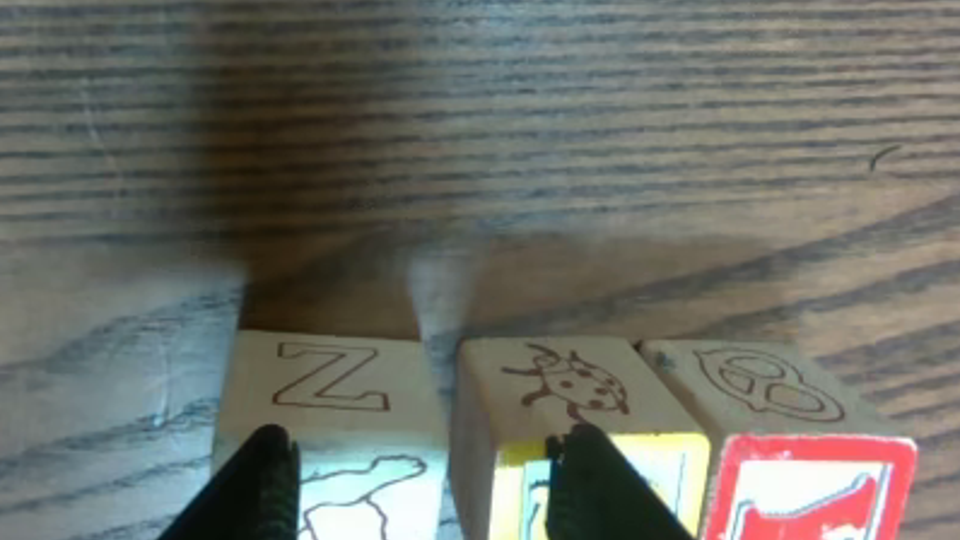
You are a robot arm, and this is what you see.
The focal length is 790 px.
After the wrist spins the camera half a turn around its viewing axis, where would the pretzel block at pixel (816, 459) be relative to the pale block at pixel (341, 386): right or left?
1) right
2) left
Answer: 2) left
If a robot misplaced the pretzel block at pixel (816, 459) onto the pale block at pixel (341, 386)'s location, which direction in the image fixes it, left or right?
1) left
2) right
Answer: 2) right
